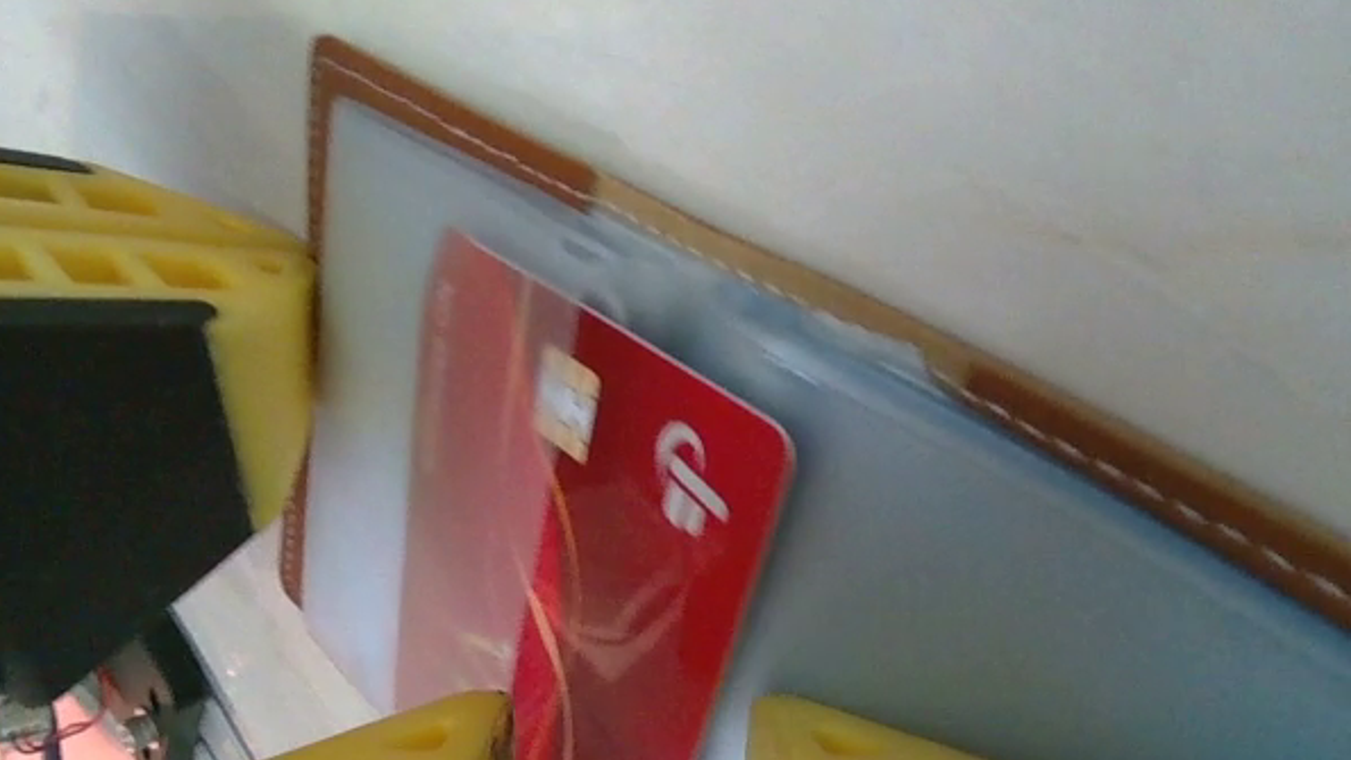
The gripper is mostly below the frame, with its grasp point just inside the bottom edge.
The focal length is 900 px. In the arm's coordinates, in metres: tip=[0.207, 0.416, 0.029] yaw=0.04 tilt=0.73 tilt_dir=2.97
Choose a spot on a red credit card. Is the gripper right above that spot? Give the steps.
Red credit card: pixel (625, 552)
Where the gripper would land: (698, 685)
Offset right in the image ≈ -0.012 m
Offset up in the image ≈ 0.012 m
Image right, in the arm's axes = (cos(yaw), sin(yaw)) = (cos(0.04), sin(0.04)) = (0.999, 0.040)
Image up, in the arm's axes = (-sin(yaw), cos(yaw)) = (-0.040, 0.999)
Move = offset right * image right + offset up * image up = -0.012 * (0.999, 0.040) + 0.012 * (-0.040, 0.999) = (-0.012, 0.012) m
New position = tip + move = (0.207, 0.416) + (-0.012, 0.012) = (0.195, 0.428) m
Length of the move = sqrt((-0.012)^2 + 0.012^2) = 0.017 m
Lined up (within 0.02 m)? 0.017 < 0.02, so yes
